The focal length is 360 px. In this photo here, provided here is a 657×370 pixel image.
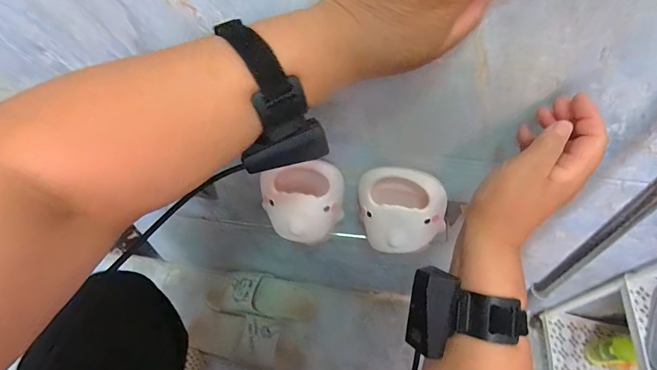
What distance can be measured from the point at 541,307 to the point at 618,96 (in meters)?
0.68

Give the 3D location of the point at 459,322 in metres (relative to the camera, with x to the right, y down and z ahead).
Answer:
(0.111, 0.115, 0.304)

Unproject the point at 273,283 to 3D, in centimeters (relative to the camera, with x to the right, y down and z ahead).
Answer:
(-13.4, 24.1, 88.8)

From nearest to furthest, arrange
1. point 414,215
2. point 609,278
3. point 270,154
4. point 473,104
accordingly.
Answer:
point 270,154, point 473,104, point 414,215, point 609,278

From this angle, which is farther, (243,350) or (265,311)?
(265,311)

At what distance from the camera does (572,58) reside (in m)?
0.32

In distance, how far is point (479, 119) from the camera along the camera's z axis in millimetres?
387

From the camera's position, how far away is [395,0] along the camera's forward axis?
24.2 cm

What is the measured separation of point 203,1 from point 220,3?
14mm

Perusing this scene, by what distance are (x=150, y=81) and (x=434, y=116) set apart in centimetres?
28.6

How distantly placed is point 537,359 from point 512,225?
0.74 meters

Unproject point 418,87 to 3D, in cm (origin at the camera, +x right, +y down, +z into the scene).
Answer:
(9.1, -9.8, 36.5)

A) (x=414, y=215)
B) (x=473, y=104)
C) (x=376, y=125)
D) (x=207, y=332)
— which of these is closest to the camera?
(x=473, y=104)

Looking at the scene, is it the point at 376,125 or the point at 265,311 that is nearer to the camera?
the point at 376,125

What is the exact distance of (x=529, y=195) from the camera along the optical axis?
29.6 centimetres

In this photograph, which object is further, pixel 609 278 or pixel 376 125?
pixel 609 278

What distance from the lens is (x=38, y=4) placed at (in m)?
0.34

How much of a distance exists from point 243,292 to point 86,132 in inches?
27.12

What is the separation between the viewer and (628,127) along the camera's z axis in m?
0.38

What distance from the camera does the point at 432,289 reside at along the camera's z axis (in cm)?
29.0

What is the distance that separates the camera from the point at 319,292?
893 millimetres

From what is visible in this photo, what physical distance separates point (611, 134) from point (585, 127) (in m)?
0.12

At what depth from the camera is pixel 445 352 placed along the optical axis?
30.8 centimetres
